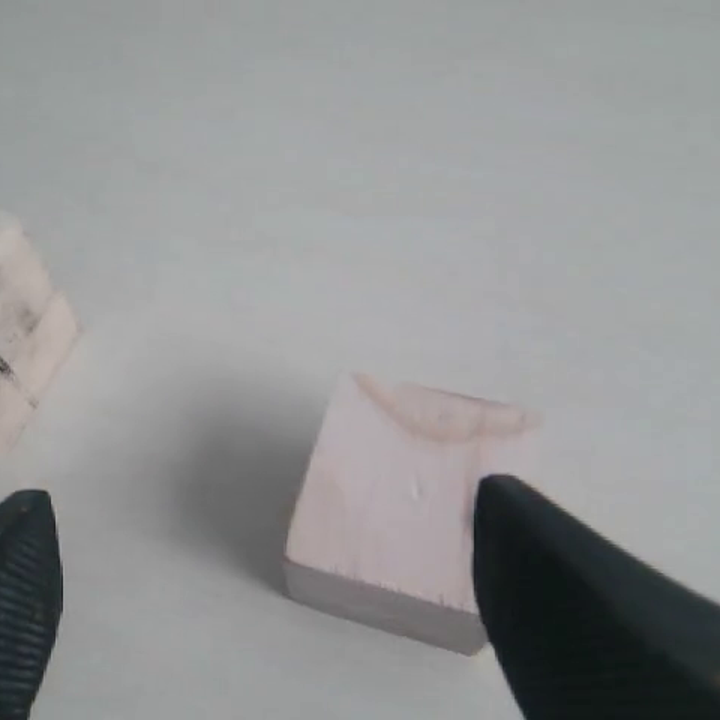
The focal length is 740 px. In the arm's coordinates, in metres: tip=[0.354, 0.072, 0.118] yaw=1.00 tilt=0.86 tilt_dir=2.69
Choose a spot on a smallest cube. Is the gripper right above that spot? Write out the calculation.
Smallest cube: at (380, 539)
Where the gripper would land: (307, 638)
Gap right in the image ≈ 0.023 m
Gap up in the image ≈ 0.017 m
Image right, in the arm's axes = (cos(yaw), sin(yaw)) = (cos(1.00), sin(1.00)) = (0.540, 0.841)
Image up, in the arm's axes = (-sin(yaw), cos(yaw)) = (-0.841, 0.540)
Move = gap right · image right + gap up · image up = 0.023 · (0.540, 0.841) + 0.017 · (-0.841, 0.540) = (-0.002, 0.029) m
Target = tip + move = (0.354, 0.072) + (-0.002, 0.029) = (0.352, 0.101) m
Length of the move = √((-0.002)² + 0.029²) = 0.029 m
Lined up (within 0.02 m)? 0.029 ≥ 0.02, so no
